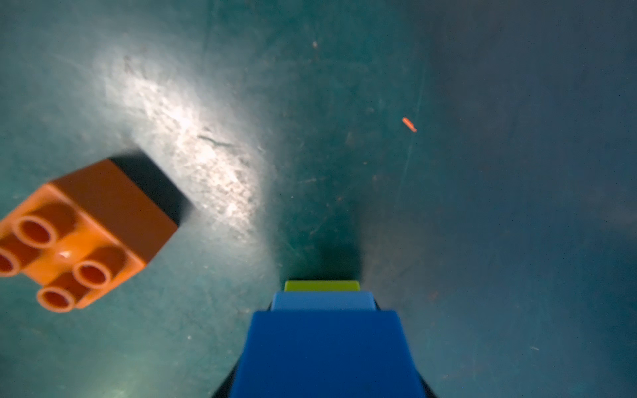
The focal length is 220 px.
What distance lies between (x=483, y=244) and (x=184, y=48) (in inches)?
5.11

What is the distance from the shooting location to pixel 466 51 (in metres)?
0.07

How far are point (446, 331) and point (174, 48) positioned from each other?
0.534 feet

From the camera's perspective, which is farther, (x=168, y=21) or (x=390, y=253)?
(x=390, y=253)

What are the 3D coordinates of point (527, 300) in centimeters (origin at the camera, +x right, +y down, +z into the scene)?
(10.7, 5.0, 11.3)

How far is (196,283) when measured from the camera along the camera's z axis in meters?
0.10

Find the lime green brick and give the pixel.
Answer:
[322, 285]

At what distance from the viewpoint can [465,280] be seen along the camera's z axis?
0.10 m

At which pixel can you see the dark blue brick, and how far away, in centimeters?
(325, 355), 5.8 centimeters

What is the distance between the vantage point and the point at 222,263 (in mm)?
93

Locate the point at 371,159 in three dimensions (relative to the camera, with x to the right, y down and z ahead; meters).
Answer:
(0.020, -0.012, 0.079)

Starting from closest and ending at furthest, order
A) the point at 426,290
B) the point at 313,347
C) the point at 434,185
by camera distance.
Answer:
the point at 313,347 → the point at 434,185 → the point at 426,290

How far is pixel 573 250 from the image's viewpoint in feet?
0.34

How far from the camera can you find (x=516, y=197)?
0.09 metres

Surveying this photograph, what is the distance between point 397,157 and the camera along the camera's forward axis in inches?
3.13

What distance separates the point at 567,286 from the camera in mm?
111

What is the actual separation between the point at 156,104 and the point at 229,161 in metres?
0.03

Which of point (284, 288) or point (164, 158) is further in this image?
point (284, 288)

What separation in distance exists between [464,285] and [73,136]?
16.3 cm
